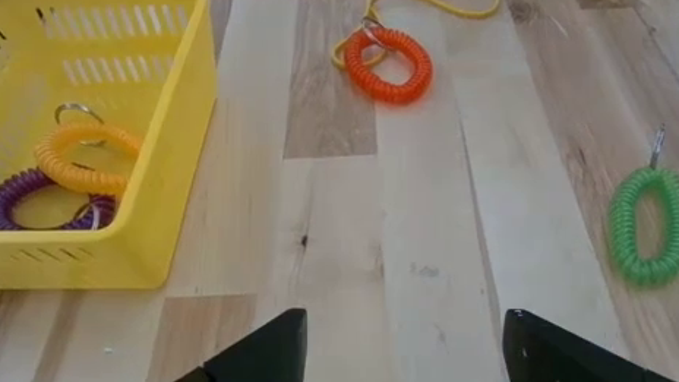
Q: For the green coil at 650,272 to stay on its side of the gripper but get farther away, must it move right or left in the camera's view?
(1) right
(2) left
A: (1) right
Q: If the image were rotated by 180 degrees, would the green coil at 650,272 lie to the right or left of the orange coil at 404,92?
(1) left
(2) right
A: (1) left
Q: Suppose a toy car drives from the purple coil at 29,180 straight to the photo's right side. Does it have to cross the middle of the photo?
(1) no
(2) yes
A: (2) yes
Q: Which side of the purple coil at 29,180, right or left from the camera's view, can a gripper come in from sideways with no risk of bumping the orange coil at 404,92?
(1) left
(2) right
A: (1) left
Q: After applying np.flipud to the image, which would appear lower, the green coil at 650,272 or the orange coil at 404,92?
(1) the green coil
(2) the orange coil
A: (2) the orange coil
